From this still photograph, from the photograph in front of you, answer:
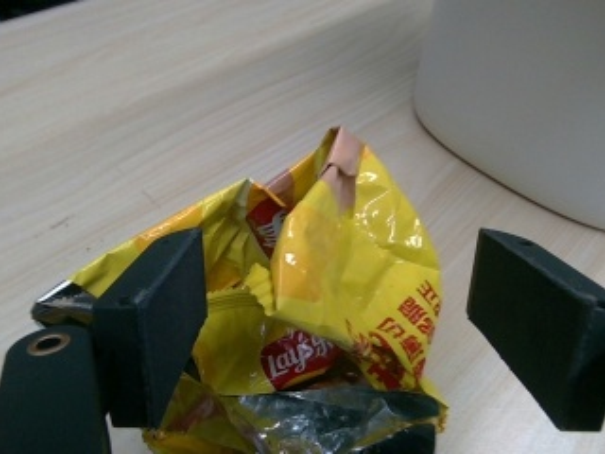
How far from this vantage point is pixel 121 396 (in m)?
0.065

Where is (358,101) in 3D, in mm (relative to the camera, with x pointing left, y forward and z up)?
(-40, 293, 90)

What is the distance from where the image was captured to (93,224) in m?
0.216

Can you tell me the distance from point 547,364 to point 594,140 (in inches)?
6.49

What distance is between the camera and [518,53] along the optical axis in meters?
0.197

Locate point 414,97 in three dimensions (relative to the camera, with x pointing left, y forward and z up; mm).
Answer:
(-76, 275, 87)

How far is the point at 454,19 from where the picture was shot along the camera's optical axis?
0.719 feet

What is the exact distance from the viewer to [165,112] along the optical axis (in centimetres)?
27.9

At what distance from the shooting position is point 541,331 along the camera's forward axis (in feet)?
0.252

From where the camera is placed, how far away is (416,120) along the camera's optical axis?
0.922ft

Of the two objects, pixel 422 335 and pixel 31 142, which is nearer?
pixel 422 335

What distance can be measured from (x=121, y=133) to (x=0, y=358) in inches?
5.85

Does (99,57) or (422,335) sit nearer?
(422,335)

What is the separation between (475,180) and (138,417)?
0.754 feet

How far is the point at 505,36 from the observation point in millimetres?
198

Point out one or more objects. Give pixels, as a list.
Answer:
- bag (318,284)

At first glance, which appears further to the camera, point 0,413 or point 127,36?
point 127,36

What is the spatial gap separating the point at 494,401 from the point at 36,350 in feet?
0.544
